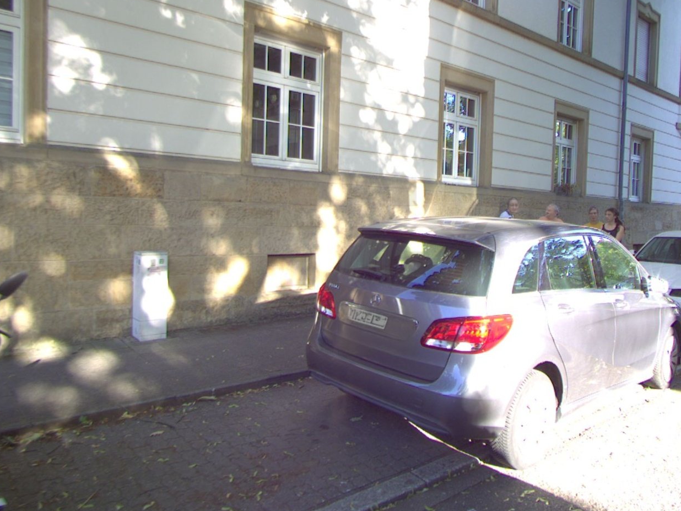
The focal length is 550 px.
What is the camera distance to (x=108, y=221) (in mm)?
5885

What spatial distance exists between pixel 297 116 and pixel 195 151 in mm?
2688

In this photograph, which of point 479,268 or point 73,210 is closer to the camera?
point 479,268

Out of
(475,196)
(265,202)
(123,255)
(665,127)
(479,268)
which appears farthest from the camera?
(665,127)

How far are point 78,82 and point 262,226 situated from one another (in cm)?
263

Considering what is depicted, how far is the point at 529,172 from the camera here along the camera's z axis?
11.1 meters

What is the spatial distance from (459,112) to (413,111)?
152cm

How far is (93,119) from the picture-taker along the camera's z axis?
5.77 m

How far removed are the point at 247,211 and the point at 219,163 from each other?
2.23 feet

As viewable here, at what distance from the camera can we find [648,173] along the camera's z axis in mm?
15203

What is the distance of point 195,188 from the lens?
21.2 ft

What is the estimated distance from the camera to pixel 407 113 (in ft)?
28.6

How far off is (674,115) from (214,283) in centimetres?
1514

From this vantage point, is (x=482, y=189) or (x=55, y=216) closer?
(x=55, y=216)

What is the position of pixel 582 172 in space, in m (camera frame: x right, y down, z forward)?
(5.70, -1.89, 12.76)

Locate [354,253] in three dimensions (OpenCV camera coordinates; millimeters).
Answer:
(106, -15, 4085)

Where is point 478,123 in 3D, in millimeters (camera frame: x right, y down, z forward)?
(2621, -2414, 10247)

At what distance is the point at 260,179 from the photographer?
7.02 meters

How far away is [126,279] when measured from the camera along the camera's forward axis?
606cm

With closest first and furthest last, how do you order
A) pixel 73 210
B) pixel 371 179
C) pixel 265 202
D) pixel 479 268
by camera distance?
pixel 479 268
pixel 73 210
pixel 265 202
pixel 371 179

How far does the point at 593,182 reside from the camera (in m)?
12.9

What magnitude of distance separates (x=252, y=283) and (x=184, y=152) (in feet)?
5.87

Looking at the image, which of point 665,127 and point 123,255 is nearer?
point 123,255
